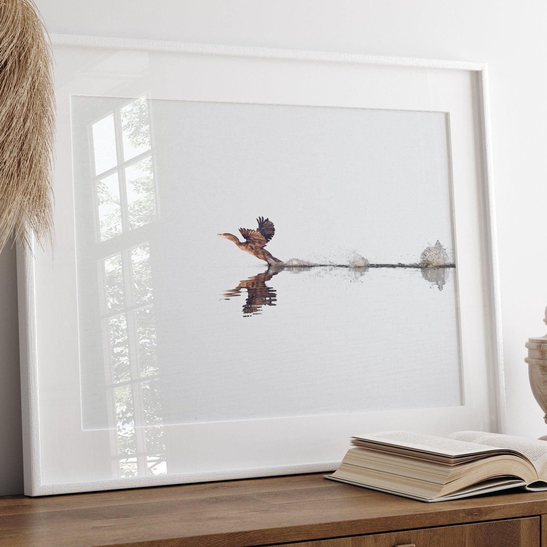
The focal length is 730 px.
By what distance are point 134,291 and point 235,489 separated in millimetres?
362

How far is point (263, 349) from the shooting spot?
1290mm

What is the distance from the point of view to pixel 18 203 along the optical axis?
2.91ft

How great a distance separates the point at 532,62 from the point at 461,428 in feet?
2.51

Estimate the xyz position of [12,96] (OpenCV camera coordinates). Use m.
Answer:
(-0.30, -0.21, 0.85)

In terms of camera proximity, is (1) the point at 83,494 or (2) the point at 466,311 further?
(2) the point at 466,311

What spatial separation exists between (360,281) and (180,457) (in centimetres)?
45

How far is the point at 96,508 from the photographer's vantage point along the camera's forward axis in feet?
3.45

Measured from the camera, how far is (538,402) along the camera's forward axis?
1.40 meters

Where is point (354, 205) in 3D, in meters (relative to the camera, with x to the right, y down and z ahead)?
(0.15, -0.13, 1.37)

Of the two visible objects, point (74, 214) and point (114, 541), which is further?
point (74, 214)

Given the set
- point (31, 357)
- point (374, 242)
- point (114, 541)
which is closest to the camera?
point (114, 541)

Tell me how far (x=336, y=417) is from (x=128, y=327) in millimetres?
407

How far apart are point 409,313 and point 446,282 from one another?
0.10 metres

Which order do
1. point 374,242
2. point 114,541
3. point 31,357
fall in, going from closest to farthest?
point 114,541, point 31,357, point 374,242

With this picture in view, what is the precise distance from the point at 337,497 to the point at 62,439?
1.44ft

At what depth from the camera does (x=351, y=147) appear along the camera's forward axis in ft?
4.50

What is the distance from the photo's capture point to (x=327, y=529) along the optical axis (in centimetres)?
95

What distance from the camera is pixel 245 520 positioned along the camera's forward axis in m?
0.97

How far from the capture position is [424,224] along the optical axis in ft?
4.64

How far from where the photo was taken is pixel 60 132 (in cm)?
120

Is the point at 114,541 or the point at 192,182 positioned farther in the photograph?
the point at 192,182

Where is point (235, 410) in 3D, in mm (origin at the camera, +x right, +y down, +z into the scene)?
(-65, 237, 1264)
